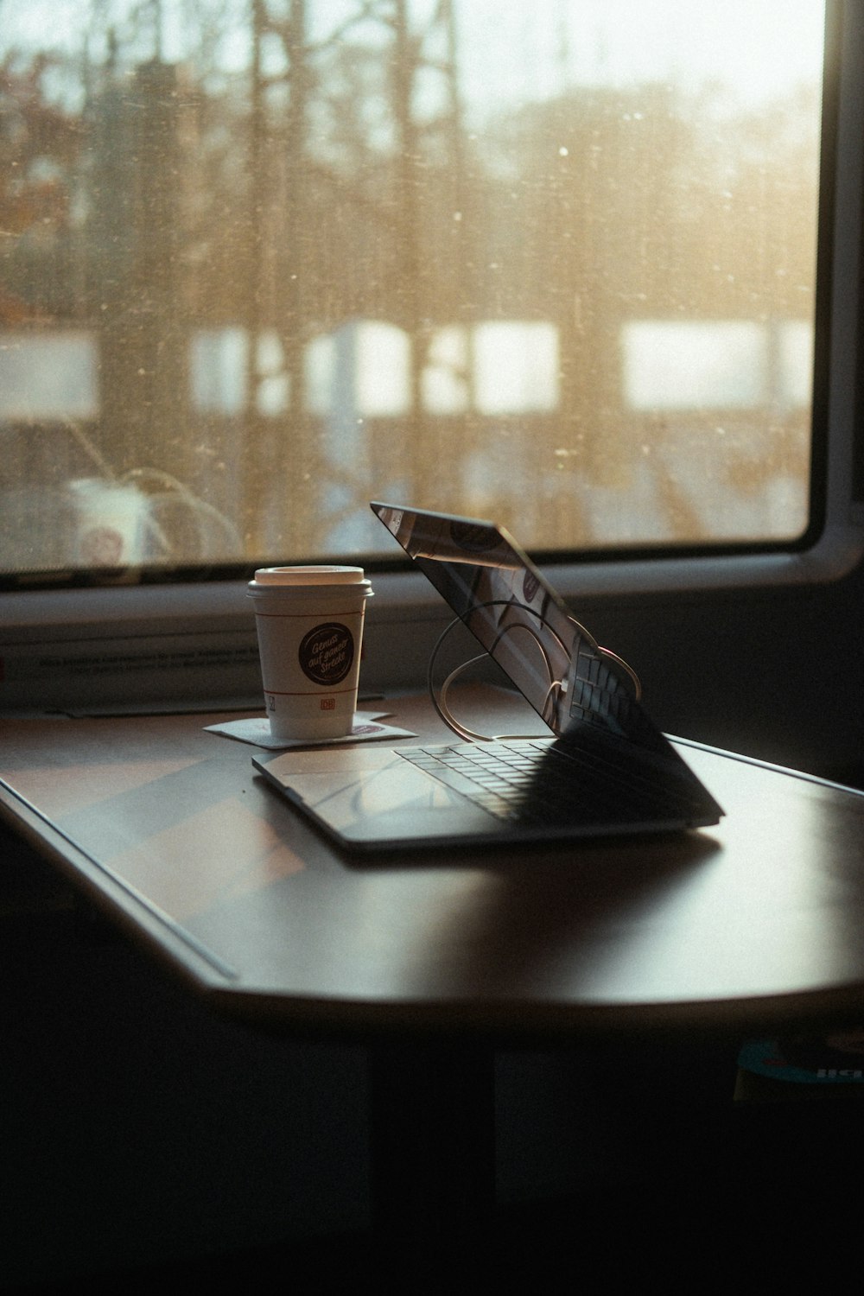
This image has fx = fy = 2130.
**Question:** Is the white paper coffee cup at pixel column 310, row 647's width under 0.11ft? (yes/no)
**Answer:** No.

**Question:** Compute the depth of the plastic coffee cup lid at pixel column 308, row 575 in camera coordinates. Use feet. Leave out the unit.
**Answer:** 5.2

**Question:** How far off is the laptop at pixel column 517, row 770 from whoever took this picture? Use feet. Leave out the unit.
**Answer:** 4.7

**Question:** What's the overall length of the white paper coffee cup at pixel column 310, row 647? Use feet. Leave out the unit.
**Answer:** 0.4

